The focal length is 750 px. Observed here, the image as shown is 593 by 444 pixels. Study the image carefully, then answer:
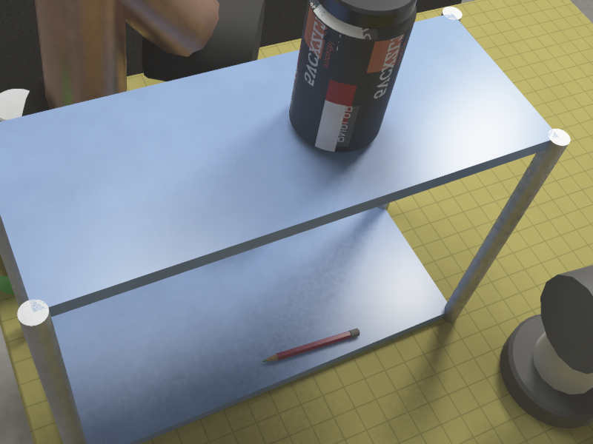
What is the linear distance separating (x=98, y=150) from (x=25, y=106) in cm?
24.5

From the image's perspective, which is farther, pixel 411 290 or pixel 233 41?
pixel 411 290

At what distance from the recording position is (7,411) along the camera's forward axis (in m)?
1.598

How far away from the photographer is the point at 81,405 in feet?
2.521

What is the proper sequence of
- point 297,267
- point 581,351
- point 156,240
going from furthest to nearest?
point 297,267 > point 581,351 > point 156,240

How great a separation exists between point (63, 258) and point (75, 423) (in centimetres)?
19.2

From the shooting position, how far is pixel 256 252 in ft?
2.968

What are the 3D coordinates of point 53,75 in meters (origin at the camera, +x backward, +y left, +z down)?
(-0.726, 0.236, -0.143)

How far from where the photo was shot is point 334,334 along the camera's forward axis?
0.854 meters

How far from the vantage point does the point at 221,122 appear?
603 millimetres

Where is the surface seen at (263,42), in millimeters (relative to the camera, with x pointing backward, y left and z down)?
(-1441, 64, -346)

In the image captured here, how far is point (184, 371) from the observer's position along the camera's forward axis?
0.804m

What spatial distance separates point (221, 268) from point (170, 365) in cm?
13.5

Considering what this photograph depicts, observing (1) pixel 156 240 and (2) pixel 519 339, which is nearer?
(1) pixel 156 240

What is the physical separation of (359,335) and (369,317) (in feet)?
0.092

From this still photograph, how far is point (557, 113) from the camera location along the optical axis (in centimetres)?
113.9

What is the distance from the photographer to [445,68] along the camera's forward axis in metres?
0.677
